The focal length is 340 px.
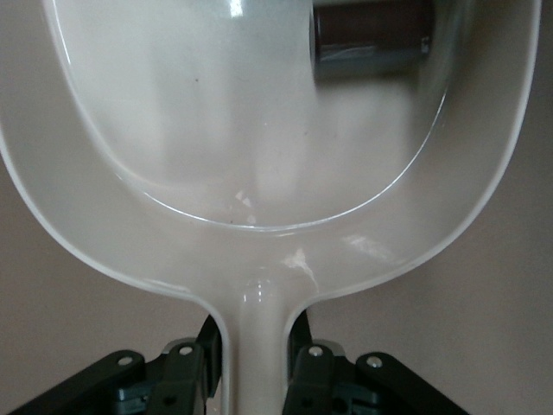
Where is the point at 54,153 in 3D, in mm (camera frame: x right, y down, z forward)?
(-107, -27, 158)

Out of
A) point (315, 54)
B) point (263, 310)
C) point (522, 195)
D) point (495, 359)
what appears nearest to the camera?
point (263, 310)

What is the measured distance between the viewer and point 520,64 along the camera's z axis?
0.490 ft

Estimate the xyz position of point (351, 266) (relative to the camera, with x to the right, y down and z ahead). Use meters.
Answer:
(0.035, 0.027, 0.164)

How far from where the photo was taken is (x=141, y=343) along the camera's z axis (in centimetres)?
21.8

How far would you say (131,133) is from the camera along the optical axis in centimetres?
18.6

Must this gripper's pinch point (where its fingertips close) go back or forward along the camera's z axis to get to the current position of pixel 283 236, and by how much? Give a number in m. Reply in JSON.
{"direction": "forward", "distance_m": 0.026}

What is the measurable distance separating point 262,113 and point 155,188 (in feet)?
0.24

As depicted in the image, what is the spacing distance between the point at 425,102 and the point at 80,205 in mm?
184

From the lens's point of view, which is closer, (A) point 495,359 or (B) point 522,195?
(B) point 522,195

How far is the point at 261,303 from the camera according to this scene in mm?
150

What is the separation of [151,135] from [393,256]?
144mm

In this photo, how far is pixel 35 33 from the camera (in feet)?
0.53

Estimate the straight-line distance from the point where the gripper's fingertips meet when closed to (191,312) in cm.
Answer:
6.6

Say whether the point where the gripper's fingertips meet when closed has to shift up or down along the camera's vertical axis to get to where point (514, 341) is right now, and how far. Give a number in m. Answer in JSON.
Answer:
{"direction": "down", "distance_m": 0.021}

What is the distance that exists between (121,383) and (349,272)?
104 millimetres

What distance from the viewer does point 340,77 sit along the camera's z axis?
17.9 centimetres

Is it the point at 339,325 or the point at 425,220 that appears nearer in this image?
the point at 425,220

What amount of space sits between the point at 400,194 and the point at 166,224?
12.9cm

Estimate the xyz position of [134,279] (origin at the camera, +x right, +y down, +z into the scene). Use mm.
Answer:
(-62, 29, 144)

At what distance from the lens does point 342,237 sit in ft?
0.60

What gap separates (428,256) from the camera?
14.8 cm

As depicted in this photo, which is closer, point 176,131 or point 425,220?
point 425,220

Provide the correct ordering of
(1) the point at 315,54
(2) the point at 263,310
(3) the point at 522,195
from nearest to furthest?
(2) the point at 263,310 → (1) the point at 315,54 → (3) the point at 522,195

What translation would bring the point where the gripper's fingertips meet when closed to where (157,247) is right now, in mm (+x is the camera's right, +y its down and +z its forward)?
(-50, -44, 3)

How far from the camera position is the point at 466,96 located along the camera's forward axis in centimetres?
16.9

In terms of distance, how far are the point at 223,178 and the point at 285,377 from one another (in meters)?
0.11
